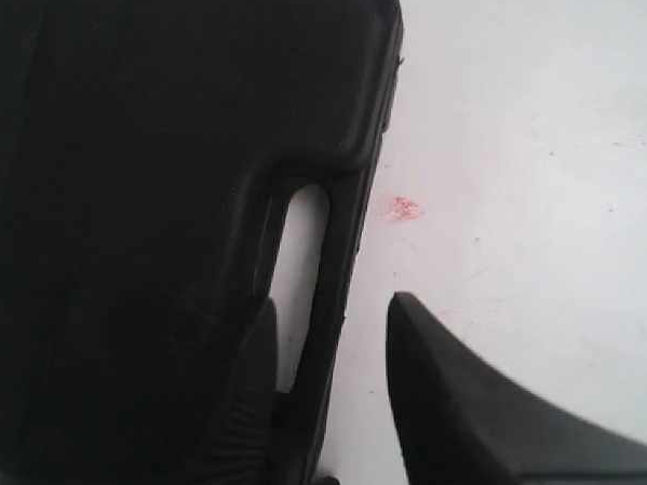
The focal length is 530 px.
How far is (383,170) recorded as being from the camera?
25.5 centimetres

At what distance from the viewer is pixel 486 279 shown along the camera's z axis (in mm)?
245

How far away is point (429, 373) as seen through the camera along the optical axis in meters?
0.085

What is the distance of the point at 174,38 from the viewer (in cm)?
21.4

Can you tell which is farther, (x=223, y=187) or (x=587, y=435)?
(x=223, y=187)

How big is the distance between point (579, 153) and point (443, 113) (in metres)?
0.063

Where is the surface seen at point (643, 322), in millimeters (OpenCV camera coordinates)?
(138, 34, 235)

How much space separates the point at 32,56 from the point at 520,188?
22.0 centimetres

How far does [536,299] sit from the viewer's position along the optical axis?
0.242 metres

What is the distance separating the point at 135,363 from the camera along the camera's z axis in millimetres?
211

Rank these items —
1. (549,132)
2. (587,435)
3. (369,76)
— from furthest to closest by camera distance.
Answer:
(549,132)
(369,76)
(587,435)

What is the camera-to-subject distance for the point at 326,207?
25.7 cm

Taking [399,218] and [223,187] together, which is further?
[399,218]

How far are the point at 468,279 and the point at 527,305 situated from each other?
0.028m

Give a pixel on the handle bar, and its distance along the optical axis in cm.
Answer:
(346, 227), 21.7 cm

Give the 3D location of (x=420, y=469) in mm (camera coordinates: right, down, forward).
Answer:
(16, 38, 93)

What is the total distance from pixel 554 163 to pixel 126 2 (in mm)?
199

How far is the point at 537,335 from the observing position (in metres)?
0.241
